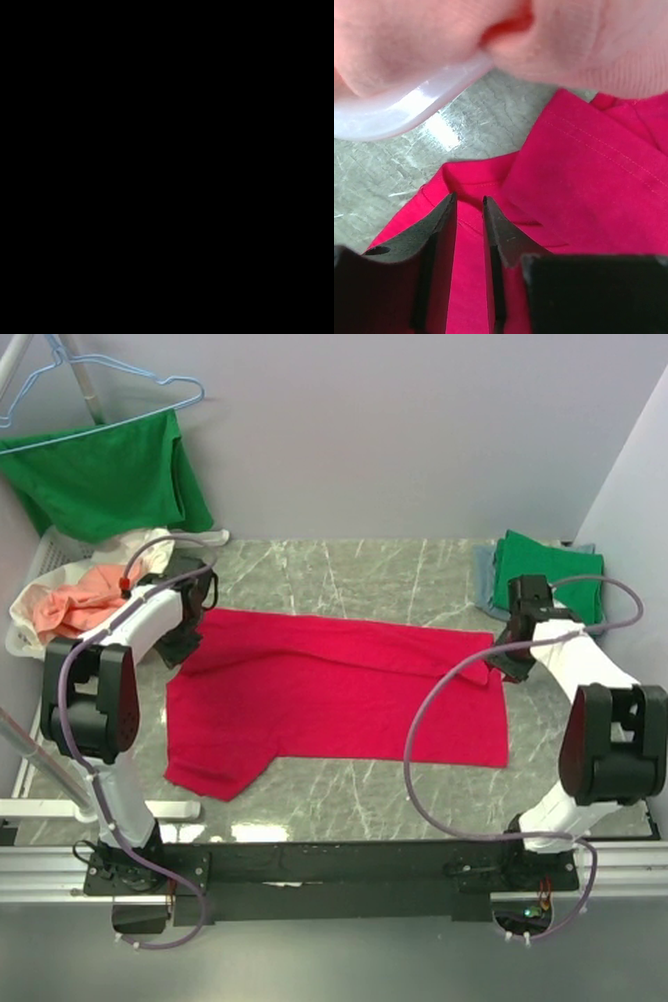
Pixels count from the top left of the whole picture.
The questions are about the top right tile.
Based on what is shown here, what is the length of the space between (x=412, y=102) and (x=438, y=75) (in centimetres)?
1.2

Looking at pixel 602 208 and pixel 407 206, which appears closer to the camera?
pixel 602 208

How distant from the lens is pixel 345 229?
8.80 inches

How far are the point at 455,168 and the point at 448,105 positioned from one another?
4.5cm

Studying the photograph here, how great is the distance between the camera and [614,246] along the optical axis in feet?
0.625

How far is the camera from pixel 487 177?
0.194 m

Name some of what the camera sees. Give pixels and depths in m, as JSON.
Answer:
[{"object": "white basket", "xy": [392, 114], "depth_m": 0.080}]

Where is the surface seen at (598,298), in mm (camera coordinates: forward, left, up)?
(31, -11, -15)

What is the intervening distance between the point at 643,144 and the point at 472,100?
111mm

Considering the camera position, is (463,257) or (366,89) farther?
(463,257)

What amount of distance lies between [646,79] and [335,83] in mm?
75

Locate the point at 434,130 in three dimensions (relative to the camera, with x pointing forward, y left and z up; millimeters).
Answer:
(190, 47, 26)

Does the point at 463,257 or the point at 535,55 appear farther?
the point at 463,257

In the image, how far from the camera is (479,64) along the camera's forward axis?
0.069 meters

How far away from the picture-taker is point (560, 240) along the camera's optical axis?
0.635 ft

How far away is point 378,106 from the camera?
0.079 metres

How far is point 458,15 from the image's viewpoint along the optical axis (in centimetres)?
3.9

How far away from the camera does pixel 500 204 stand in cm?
19.5
